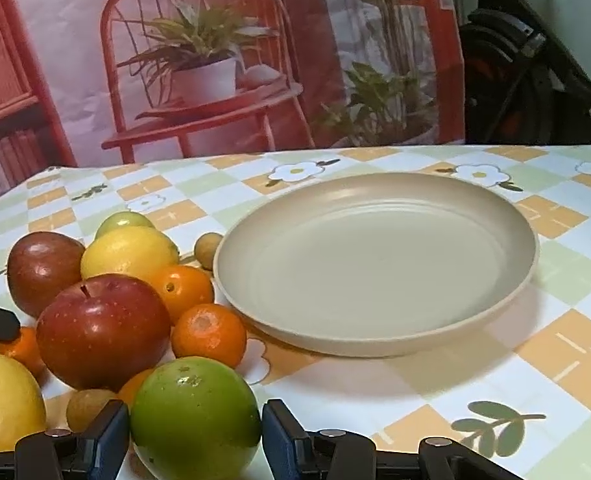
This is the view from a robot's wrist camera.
the point at 477,173 minus the point at 409,223 depth - 7.6 cm
Distance (the point at 514,423, the point at 96,164) - 94.4 cm
the point at 335,442 range from camera - 9.7 cm
